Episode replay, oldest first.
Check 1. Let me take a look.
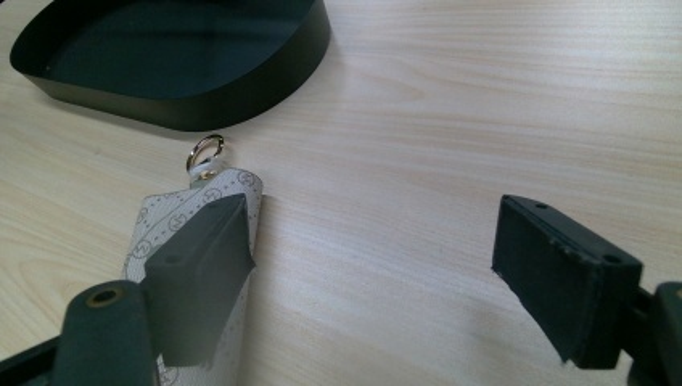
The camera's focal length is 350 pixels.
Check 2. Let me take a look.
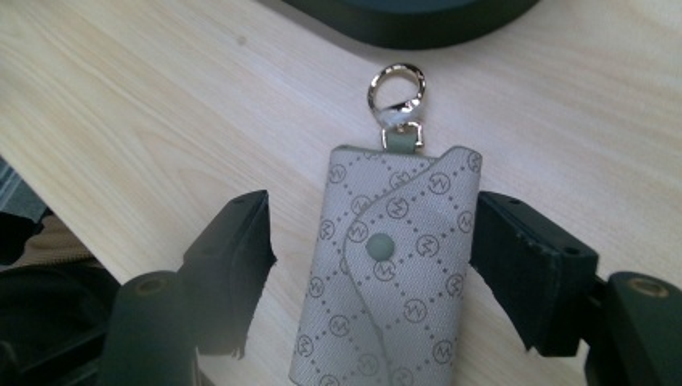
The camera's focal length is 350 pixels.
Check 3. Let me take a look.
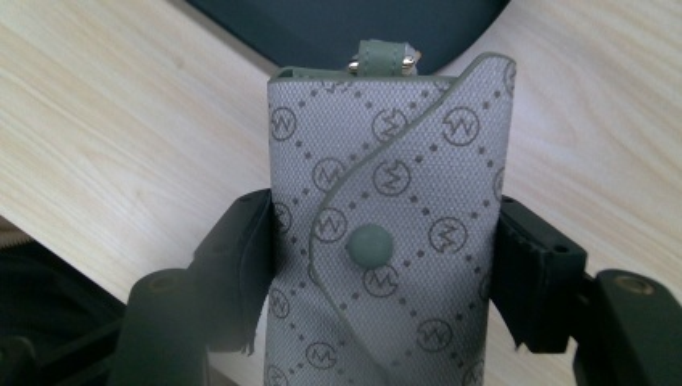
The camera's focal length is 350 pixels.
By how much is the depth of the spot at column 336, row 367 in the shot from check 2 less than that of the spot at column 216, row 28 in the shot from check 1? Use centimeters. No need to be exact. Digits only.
15
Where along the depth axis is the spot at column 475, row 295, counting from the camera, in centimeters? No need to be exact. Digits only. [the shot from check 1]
14
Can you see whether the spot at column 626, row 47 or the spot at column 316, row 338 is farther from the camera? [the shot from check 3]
spot at column 626, row 47
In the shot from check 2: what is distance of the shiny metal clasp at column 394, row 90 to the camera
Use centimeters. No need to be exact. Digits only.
17
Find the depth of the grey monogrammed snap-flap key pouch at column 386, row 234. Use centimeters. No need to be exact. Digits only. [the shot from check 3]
8
